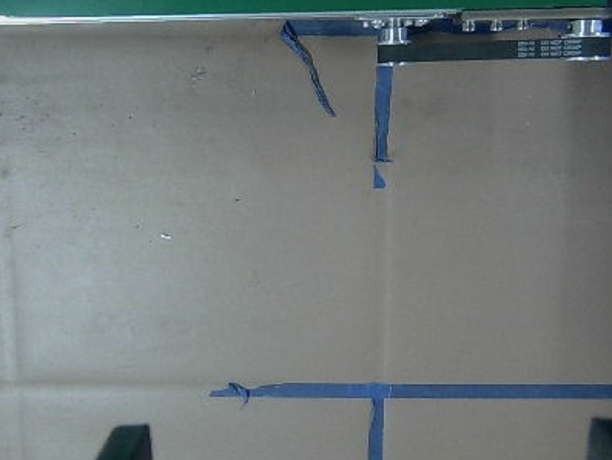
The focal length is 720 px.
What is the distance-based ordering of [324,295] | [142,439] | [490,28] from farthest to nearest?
[324,295] → [490,28] → [142,439]

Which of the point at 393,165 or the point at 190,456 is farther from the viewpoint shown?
the point at 190,456

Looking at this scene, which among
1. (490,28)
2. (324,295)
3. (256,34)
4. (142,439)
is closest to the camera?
(142,439)

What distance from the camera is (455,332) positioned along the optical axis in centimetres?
48.5

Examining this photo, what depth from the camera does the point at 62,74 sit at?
0.455 m

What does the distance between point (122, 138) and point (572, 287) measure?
31.1 centimetres

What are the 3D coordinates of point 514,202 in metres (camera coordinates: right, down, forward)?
(0.136, -0.018, 0.466)

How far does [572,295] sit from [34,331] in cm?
36.1

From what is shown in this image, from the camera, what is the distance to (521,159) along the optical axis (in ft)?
1.509

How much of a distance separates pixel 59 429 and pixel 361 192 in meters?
0.265

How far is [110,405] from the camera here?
50.2 centimetres

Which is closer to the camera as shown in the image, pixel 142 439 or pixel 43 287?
pixel 142 439

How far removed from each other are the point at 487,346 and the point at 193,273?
0.666 ft

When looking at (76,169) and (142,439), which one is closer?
(142,439)

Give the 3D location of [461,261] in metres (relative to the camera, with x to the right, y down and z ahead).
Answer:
(0.103, 0.021, 0.475)

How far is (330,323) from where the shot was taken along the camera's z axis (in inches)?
19.14

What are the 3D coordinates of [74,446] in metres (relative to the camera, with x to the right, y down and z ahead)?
(-0.160, 0.149, 0.509)

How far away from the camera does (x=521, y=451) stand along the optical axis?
0.502m

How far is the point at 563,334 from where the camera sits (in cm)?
48.4

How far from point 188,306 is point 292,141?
0.430 feet

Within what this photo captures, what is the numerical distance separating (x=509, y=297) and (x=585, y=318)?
0.053m

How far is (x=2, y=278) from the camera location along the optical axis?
485 millimetres

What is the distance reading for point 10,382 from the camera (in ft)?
1.641
